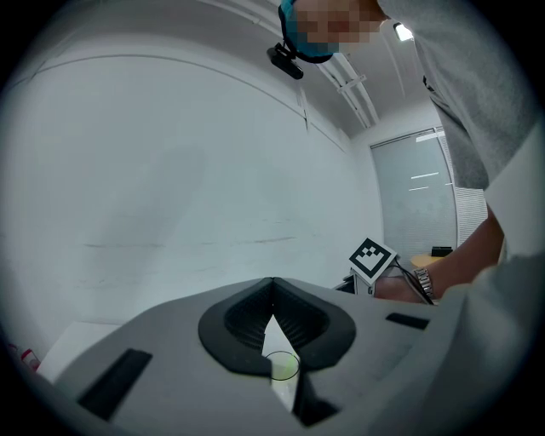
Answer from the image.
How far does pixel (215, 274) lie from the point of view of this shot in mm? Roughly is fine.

In this image, the depth of pixel (215, 274) is roughly 507 mm.

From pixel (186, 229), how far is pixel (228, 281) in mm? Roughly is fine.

Measured in 3D, the distance from pixel (186, 229) to pixel (228, 281) is 296 mm.

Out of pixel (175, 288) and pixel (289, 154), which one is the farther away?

When pixel (175, 288) and pixel (289, 154) are compared by camera distance, the farther is pixel (289, 154).

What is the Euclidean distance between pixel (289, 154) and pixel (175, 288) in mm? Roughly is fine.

Measured point to point, pixel (289, 154) and pixel (175, 288) are 1000 mm apart.

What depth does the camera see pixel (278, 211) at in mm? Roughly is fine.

The camera depth at pixel (278, 211) is 756 mm.

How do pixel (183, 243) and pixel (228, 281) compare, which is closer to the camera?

Between pixel (183, 243) and pixel (228, 281), the one more in the foreground is pixel (183, 243).

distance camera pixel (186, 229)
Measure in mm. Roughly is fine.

In this image, the depth of pixel (186, 229) is roughly 457 mm.

